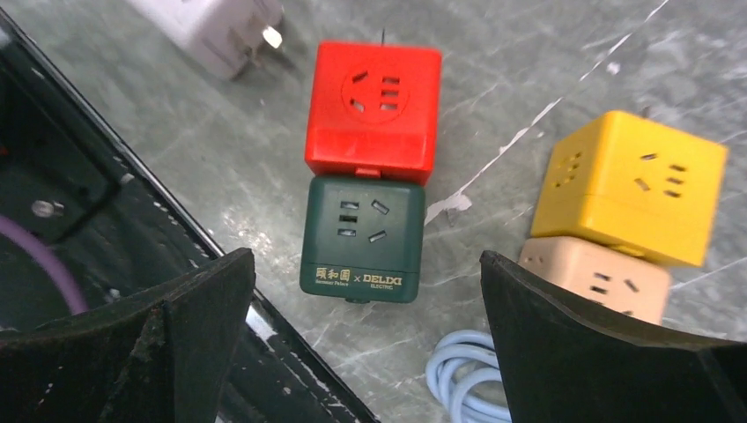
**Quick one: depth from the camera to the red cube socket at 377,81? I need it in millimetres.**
175

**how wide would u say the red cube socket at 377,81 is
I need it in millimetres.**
57

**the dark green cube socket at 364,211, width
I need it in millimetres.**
54

